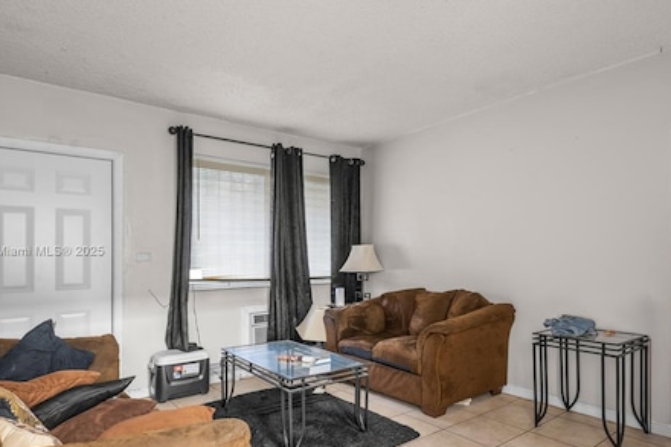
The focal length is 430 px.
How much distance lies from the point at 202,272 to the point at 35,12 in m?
2.46

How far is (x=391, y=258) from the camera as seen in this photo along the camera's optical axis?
17.2 ft

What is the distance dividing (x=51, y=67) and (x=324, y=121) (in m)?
2.23

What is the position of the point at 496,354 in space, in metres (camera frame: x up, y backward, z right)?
(-1.15, -3.56, 1.41)

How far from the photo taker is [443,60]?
10.3 feet

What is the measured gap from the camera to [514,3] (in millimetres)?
2389

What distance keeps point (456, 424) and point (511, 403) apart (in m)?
0.71

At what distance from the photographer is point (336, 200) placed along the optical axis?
5.43 metres

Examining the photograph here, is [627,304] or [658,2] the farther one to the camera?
[627,304]

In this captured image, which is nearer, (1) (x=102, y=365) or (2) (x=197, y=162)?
(1) (x=102, y=365)

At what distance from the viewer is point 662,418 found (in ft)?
8.60

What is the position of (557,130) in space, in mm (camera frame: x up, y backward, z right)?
(778, -3447, 1862)

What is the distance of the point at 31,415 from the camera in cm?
185

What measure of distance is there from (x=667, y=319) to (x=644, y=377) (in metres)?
0.44

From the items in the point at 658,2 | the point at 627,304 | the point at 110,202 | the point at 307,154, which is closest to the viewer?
the point at 658,2

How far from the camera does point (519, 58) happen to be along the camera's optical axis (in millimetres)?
3043

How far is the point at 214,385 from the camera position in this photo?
441cm

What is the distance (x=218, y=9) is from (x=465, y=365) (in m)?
2.98

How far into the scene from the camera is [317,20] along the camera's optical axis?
2.71m

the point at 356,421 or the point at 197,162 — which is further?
the point at 197,162

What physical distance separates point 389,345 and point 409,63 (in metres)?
2.23

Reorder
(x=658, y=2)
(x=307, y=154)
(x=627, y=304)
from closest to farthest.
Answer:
(x=658, y=2) < (x=627, y=304) < (x=307, y=154)

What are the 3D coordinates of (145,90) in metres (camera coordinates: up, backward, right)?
(1.11, -4.03, -1.57)
